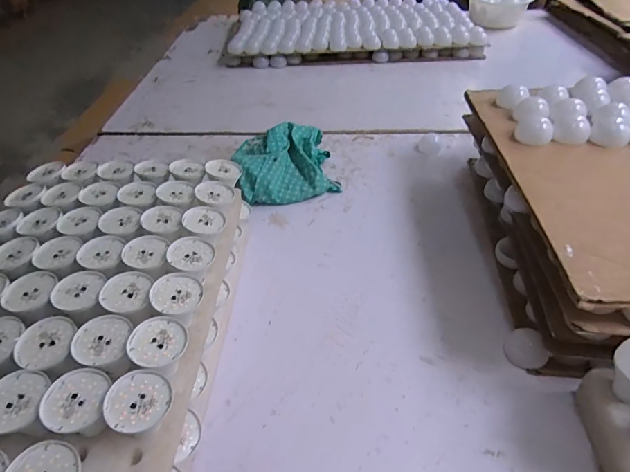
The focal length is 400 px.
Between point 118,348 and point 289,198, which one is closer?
point 118,348

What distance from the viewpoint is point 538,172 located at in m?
0.682

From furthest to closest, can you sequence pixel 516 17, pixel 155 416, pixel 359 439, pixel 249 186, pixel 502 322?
pixel 516 17, pixel 249 186, pixel 502 322, pixel 359 439, pixel 155 416

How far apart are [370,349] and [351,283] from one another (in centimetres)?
14.5

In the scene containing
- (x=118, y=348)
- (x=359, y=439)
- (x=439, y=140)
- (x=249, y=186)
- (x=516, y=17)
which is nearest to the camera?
(x=118, y=348)

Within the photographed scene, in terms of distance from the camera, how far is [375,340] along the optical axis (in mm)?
663

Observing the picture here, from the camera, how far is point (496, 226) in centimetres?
84.2

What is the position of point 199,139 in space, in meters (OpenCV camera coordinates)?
(-0.337, -0.282, 1.158)

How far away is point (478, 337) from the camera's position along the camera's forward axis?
0.677 meters

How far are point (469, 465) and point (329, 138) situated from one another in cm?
85.6

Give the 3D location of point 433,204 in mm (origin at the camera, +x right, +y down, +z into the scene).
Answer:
(272, -72, 912)

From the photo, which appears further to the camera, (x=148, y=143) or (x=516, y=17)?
(x=516, y=17)

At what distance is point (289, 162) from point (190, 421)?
64.0 centimetres

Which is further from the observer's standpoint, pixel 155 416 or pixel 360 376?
pixel 360 376

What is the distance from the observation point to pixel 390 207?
91.1 cm

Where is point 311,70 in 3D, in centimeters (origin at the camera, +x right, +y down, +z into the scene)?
(-1.2, -61.4, 146.7)

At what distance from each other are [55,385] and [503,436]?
0.573 meters

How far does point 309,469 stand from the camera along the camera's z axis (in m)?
0.537

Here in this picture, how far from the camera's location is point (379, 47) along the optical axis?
1487 millimetres

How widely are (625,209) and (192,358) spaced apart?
2.201ft

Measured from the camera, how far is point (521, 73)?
1.755 m

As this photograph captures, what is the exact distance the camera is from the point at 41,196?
2.184 feet

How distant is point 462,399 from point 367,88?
3.612 ft
